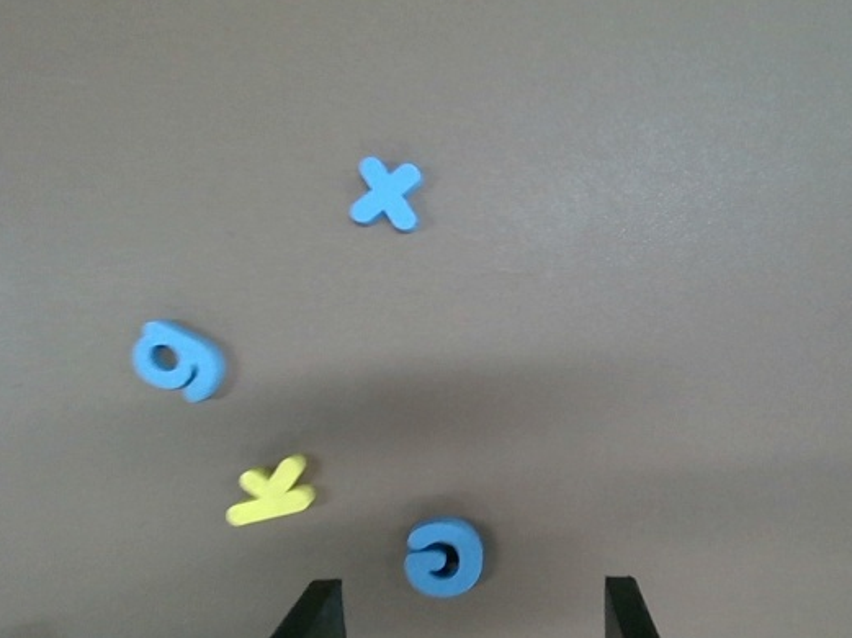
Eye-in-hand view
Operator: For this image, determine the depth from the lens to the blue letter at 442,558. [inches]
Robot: 10.1
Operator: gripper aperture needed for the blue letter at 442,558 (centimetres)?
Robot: 3.2
